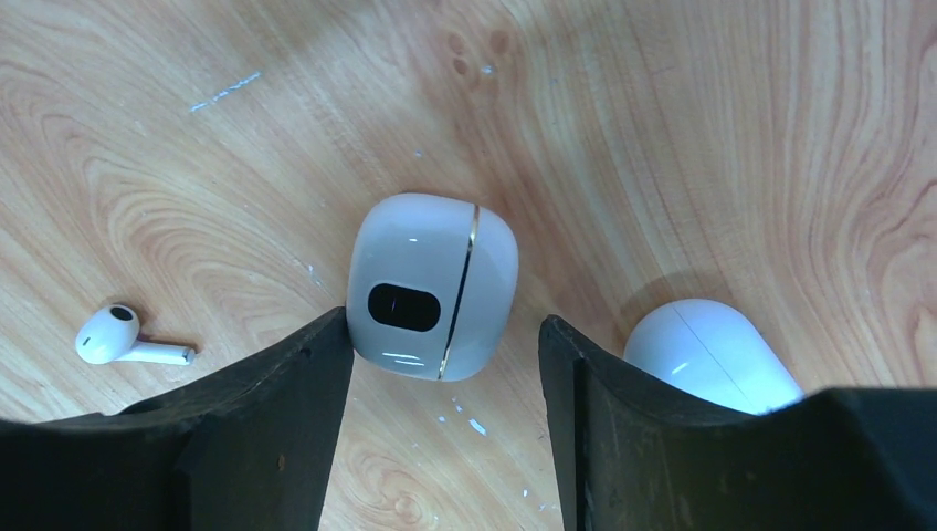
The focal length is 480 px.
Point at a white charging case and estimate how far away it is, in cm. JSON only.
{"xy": [434, 257], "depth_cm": 11.8}
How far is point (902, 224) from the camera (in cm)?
13.8
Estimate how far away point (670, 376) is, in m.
0.135
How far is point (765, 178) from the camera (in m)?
0.133
